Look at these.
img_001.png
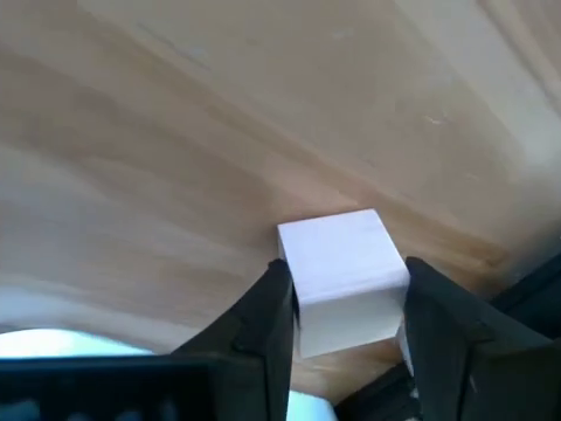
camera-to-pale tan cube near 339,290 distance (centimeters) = 9
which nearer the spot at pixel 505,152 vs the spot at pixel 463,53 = spot at pixel 463,53
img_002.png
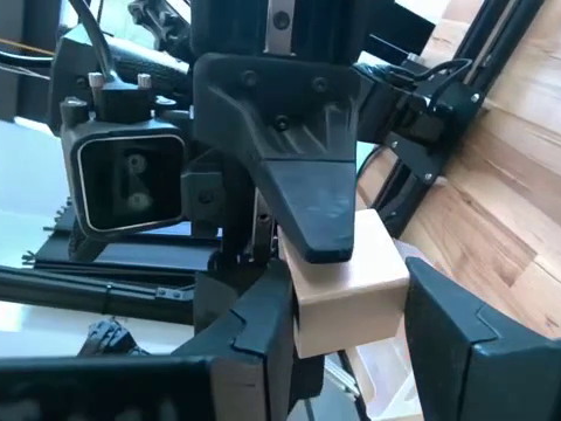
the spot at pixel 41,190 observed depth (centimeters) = 267
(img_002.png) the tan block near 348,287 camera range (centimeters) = 9
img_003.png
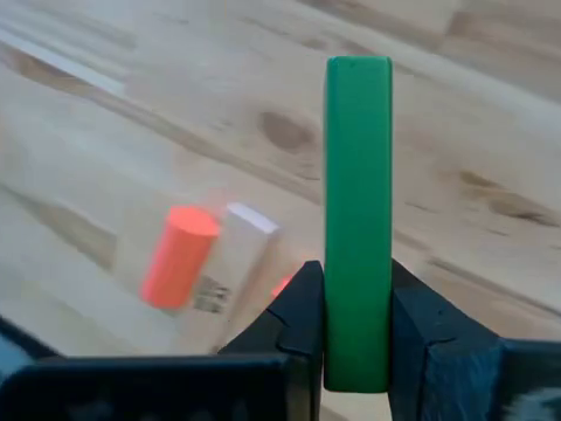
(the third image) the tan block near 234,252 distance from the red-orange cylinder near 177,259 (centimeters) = 4
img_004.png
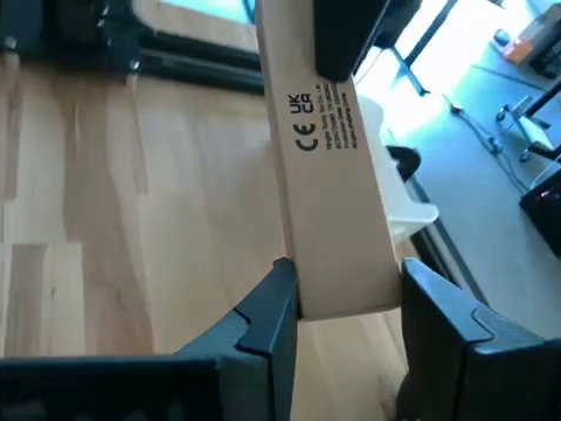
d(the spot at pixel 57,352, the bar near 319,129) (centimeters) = 25
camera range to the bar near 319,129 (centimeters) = 12
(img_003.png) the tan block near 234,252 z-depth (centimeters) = 24
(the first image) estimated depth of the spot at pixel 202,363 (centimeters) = 4
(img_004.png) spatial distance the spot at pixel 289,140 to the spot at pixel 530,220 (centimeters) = 299
